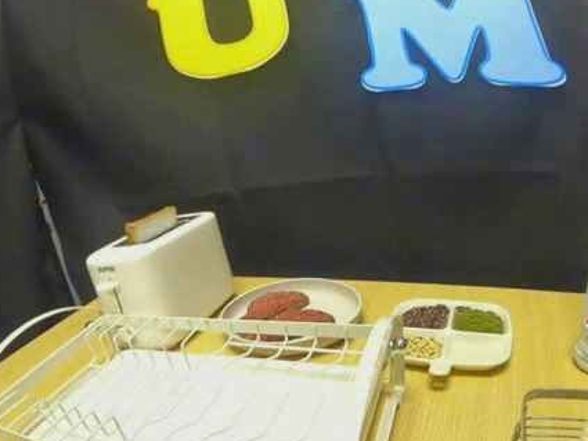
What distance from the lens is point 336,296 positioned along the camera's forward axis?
0.665 meters

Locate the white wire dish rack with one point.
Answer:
(212, 415)

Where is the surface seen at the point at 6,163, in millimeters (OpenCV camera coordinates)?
(-641, -198, 892)

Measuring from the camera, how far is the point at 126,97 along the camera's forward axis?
894mm

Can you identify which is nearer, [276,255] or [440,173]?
[440,173]

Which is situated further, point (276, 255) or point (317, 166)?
point (276, 255)

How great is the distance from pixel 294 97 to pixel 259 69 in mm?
92

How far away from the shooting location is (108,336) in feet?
1.877

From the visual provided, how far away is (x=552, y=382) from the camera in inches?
15.72

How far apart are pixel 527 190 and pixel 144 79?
754mm

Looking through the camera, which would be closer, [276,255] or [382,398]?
[382,398]

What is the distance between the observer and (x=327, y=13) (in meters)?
0.735

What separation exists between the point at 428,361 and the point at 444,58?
560 mm

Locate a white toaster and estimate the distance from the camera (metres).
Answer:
[159, 264], 0.571 metres

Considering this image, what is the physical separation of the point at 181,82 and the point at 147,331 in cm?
57.0

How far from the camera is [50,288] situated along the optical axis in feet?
3.246

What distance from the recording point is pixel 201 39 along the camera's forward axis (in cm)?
81.6

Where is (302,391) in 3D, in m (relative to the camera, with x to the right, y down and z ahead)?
(0.009, 0.201, 0.435)

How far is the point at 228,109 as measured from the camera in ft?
2.750
